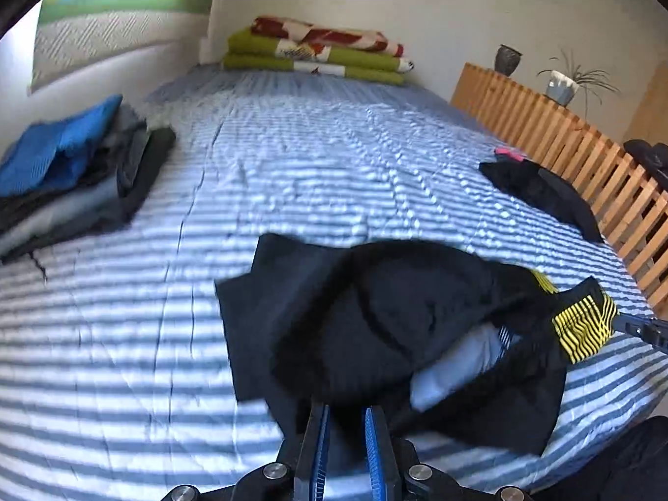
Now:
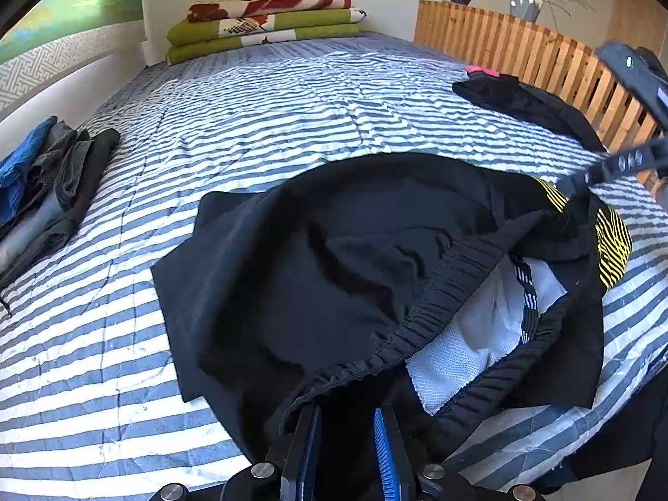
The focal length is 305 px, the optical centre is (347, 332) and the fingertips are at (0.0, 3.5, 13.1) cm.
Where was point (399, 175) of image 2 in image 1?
[431, 264]
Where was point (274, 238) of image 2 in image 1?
[336, 294]
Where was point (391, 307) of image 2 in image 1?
[410, 358]
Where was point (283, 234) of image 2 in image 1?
[340, 288]
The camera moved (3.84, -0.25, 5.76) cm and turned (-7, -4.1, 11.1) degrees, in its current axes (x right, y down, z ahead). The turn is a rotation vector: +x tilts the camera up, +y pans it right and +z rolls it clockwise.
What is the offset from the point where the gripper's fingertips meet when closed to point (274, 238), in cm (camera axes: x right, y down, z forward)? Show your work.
Same point in image 1: (336, 294)
Lens distortion: small
Corrected for the turn = (336, 294) rotated by (7, 4.1, -11.1) degrees = (347, 256)
Disparity in x = 347 - 274 = 73 px
Pixels from centre = 347 - 347 = 0 px
Depth = (focal length × move right - pixels from centre × move ahead) / disparity = (305 × 3.84 - 0 × 5.76) / 73 = (1171.2 - 0) / 73 = 1171.2 / 73 = 16.0 cm
Right of the camera ≈ -4.1 cm
Down from the camera ≈ -5.2 cm
Offset = (right, down, depth) - fingertips = (-4.1, -5.2, 16.0) - (0.0, 3.5, 13.1) = (-4.1, -8.7, 2.9) cm
Between the fingers? no
